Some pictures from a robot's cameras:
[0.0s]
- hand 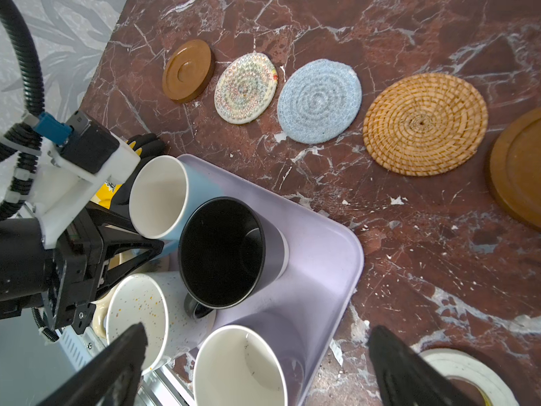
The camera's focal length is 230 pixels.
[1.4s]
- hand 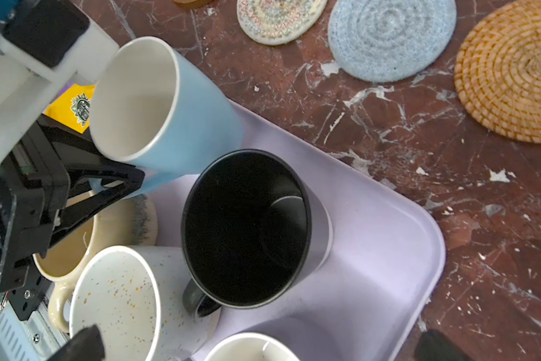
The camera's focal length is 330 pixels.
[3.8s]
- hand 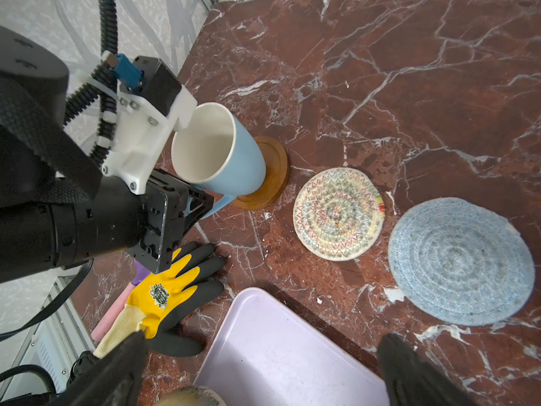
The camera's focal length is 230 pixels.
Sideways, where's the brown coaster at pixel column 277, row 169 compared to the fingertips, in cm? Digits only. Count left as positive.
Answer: -3.0
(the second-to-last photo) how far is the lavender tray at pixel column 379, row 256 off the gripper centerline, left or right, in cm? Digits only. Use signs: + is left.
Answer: -10.0
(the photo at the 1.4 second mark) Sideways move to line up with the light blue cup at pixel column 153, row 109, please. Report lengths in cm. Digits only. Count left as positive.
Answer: 8.1
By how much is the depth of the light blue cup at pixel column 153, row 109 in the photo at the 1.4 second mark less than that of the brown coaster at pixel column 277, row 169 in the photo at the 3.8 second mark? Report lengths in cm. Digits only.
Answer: 5.8
